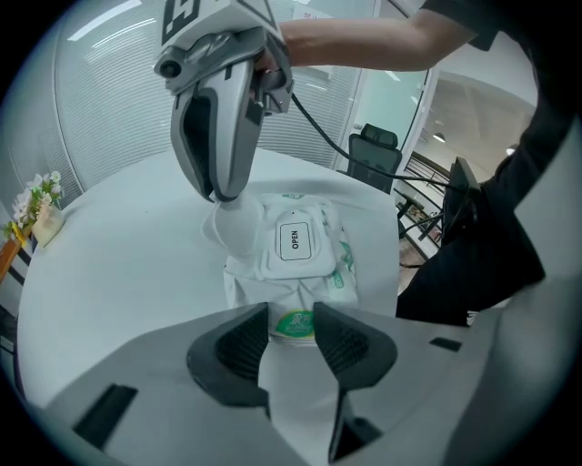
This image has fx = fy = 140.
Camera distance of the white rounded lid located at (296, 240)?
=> Close to 12.9 cm.
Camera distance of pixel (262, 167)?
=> Close to 37.3 cm.
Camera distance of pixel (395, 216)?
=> Close to 29.4 cm.
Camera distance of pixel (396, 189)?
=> Close to 145.4 cm.
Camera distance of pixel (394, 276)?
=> Close to 17.5 cm.
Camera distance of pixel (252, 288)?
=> Close to 11.0 cm.
